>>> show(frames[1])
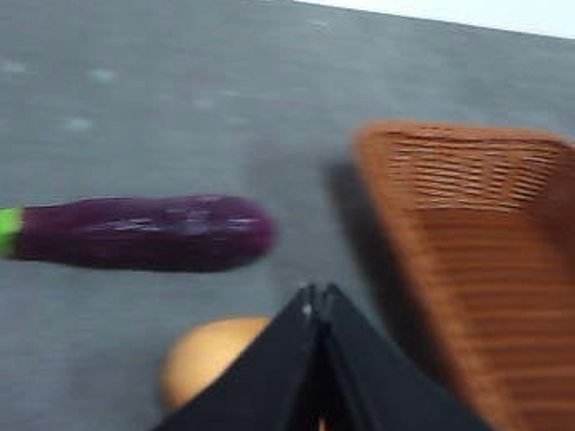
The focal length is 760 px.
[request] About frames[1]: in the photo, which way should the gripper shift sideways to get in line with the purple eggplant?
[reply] left
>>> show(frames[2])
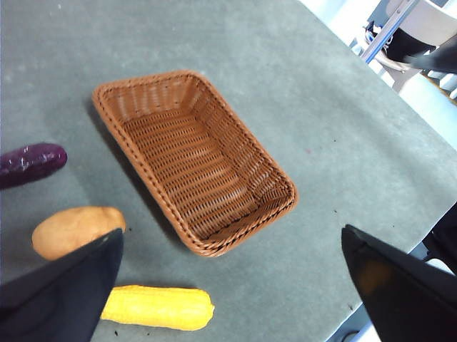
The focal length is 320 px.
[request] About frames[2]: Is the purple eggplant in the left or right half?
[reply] left
